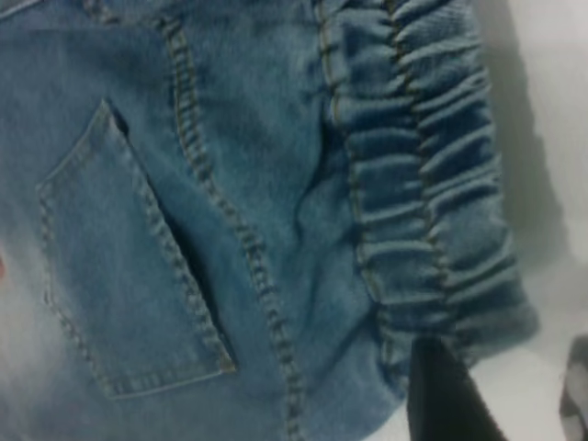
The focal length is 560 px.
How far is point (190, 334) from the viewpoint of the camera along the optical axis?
0.785ft

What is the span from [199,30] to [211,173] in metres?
0.048

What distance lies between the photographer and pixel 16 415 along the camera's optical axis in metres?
0.395

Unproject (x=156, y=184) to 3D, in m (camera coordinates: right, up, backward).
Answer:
(-0.053, 0.017, -0.225)

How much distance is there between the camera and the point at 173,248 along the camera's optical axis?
0.754 feet

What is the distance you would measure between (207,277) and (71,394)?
163 millimetres

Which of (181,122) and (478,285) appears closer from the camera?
(478,285)

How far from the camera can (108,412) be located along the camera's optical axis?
1.007 feet

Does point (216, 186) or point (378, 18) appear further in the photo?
point (216, 186)

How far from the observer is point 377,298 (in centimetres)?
15.3

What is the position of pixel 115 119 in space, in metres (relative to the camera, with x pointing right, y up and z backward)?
(-0.071, 0.043, -0.231)

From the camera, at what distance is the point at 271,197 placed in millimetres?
183

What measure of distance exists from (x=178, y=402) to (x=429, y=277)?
0.531 ft

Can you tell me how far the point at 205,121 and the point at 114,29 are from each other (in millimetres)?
56

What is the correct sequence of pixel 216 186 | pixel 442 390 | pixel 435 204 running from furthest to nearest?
pixel 216 186, pixel 435 204, pixel 442 390

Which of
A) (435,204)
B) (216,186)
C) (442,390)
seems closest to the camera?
(442,390)

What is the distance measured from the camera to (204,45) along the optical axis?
19.0 centimetres

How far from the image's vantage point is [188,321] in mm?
237

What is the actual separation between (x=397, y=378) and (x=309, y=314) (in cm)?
4.1

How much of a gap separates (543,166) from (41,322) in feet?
0.956

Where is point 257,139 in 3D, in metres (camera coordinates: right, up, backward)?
(-0.010, 0.028, -0.181)

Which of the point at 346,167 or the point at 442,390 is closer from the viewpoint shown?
the point at 442,390

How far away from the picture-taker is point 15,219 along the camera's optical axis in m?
0.317
